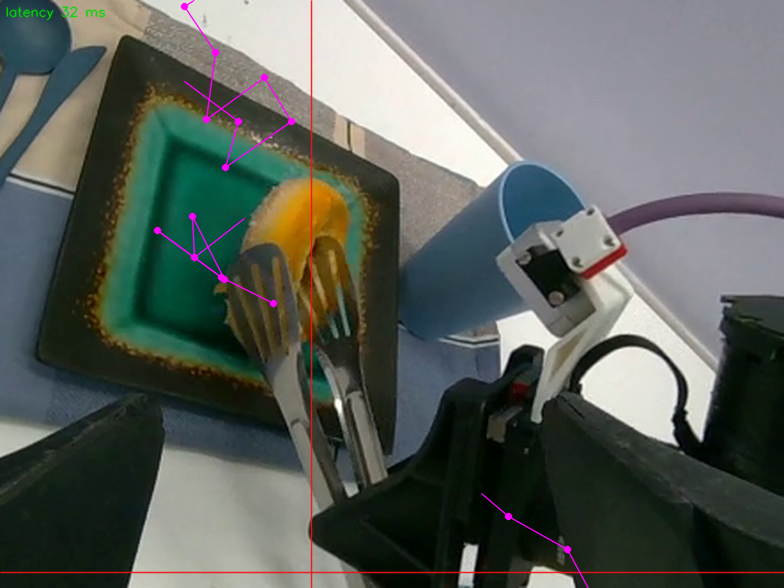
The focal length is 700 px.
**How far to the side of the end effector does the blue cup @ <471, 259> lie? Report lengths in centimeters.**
right by 6.2

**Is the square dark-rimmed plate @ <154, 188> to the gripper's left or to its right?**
left

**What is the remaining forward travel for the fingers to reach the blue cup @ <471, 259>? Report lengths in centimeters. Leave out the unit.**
21.1

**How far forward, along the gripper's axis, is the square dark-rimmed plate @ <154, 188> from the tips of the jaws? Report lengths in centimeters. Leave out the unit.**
21.7

